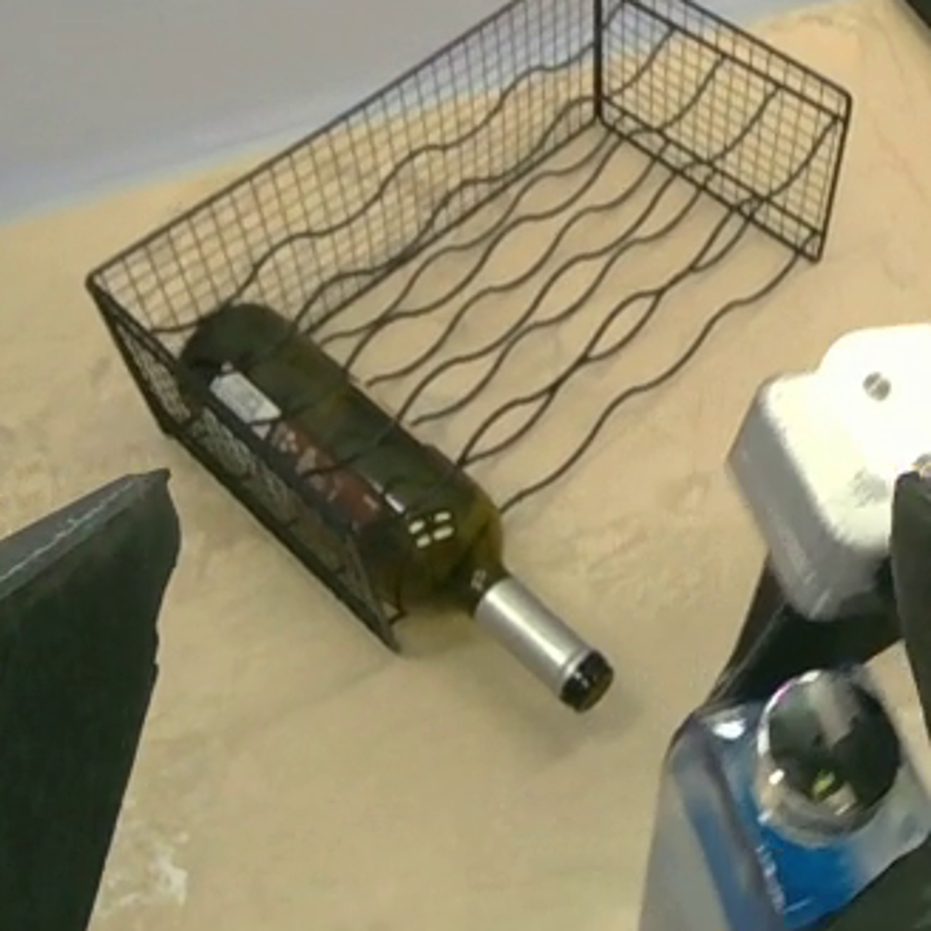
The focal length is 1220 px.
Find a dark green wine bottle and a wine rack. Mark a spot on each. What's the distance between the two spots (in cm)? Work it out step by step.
Dark green wine bottle: at (398, 495), depth ≈ 60.0 cm
Wine rack: at (515, 231), depth ≈ 80.9 cm
Difference in the image plane ≈ 14.7 cm
Depth difference = 80.9 - 60.0 = 20.9 cm
Straight-line distance = sqrt(difference in the image plane^2 + depth difference^2) = sqrt(14.7^2 + 20.9^2) = 25.6 cm
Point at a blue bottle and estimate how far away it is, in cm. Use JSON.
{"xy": [793, 807], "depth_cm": 29.3}
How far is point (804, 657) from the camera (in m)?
0.317
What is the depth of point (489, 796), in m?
0.587
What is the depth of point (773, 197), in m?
0.810
